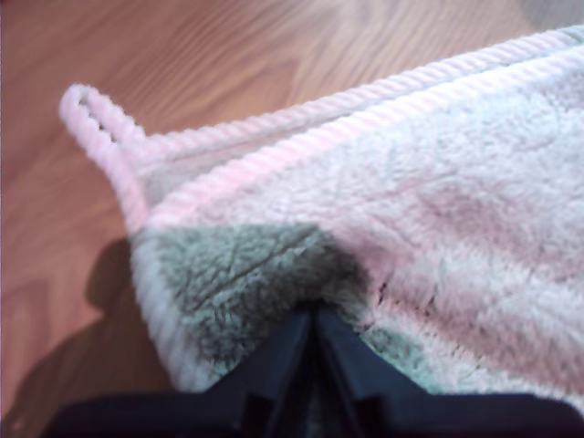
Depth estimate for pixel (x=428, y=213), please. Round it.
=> 14 cm
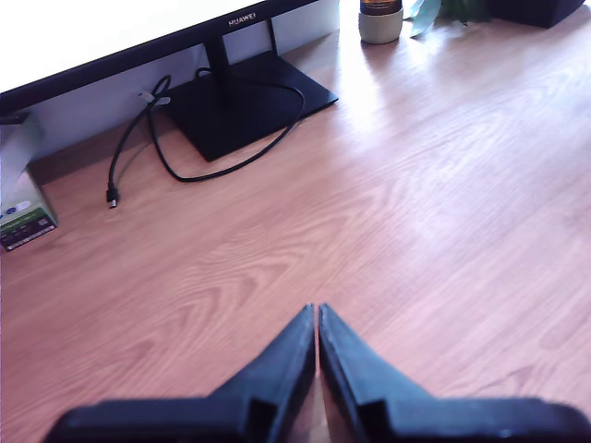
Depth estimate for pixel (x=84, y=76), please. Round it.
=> 38 cm
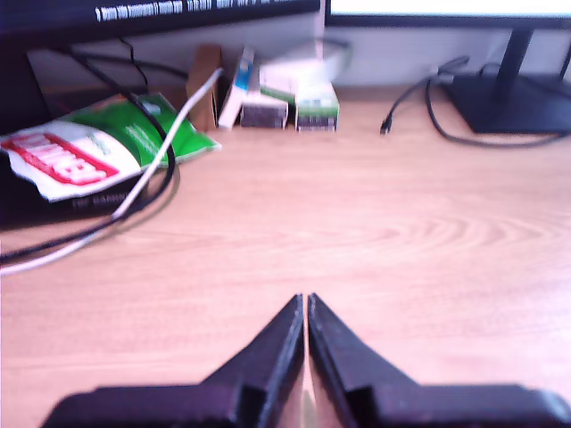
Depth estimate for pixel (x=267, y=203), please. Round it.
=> 37 cm
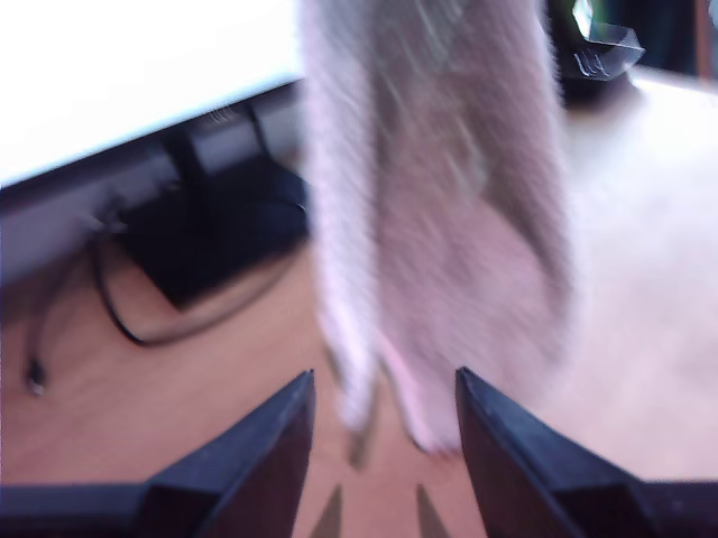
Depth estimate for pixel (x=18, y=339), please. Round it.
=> 39 cm
